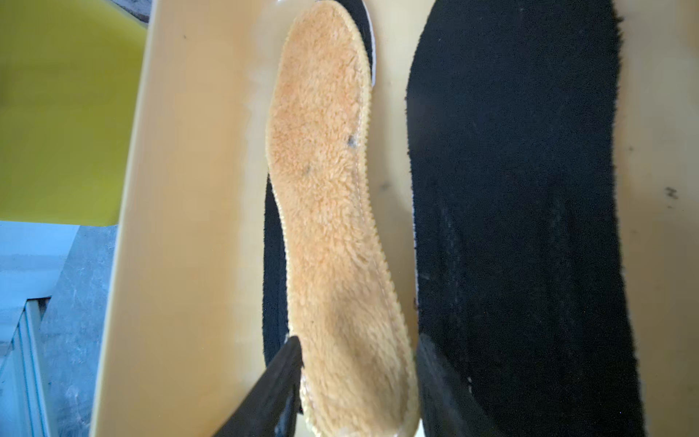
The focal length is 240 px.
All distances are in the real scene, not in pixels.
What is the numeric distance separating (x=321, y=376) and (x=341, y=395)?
0.01 meters

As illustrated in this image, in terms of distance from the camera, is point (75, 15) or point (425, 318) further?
point (75, 15)

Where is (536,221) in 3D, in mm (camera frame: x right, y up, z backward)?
(70, -3, -94)

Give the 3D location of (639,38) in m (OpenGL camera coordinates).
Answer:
(0.103, 0.058, -0.088)

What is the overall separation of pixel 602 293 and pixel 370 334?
0.272 ft

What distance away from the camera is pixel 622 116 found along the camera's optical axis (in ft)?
0.29

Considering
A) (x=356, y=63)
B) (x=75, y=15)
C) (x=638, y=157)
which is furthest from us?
(x=75, y=15)

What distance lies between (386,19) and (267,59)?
0.318ft

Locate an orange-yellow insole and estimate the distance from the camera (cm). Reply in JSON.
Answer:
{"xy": [324, 197], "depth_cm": 12.4}

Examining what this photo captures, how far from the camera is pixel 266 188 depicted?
6.84 inches

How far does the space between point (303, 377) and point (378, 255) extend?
59mm

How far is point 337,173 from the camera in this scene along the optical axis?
12.3cm

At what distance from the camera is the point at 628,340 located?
0.08 metres

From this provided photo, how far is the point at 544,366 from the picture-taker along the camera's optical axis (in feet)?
0.29

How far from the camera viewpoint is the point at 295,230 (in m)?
0.13

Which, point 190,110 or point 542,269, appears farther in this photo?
point 190,110

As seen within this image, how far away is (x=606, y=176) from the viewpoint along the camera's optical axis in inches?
3.47

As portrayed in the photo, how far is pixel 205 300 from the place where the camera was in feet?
0.48
